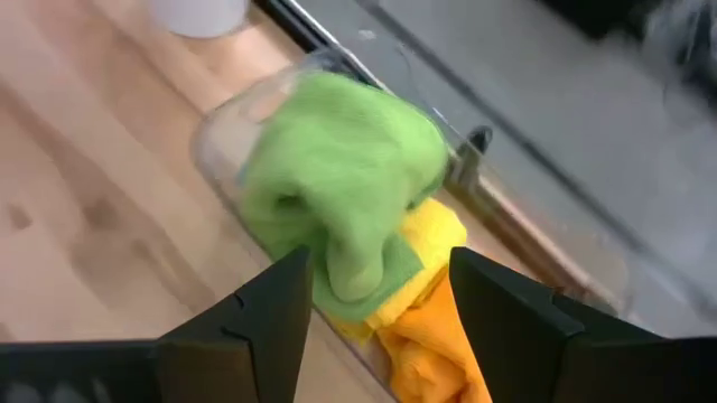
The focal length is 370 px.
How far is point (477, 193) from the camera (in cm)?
34.1
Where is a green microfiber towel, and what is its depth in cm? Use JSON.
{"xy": [347, 162], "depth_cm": 18.0}
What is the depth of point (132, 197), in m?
0.276
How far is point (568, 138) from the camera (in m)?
1.689
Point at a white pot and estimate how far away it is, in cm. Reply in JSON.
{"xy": [197, 18], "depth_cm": 33.3}
